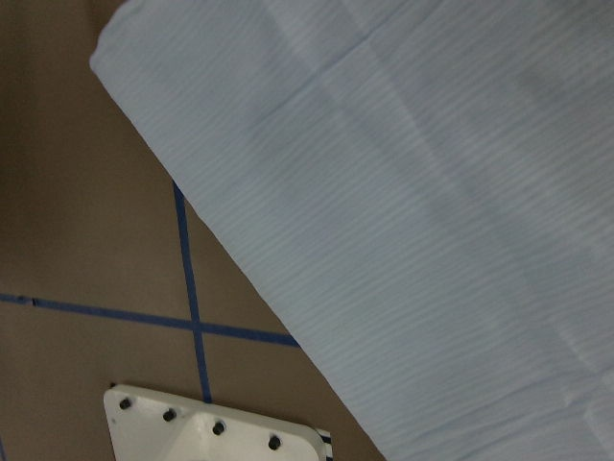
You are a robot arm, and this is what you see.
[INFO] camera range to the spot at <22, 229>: 19.2in.
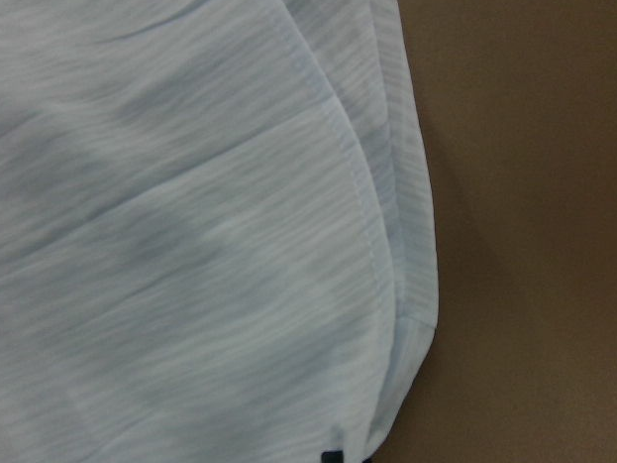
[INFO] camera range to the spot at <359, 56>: 6.8in.
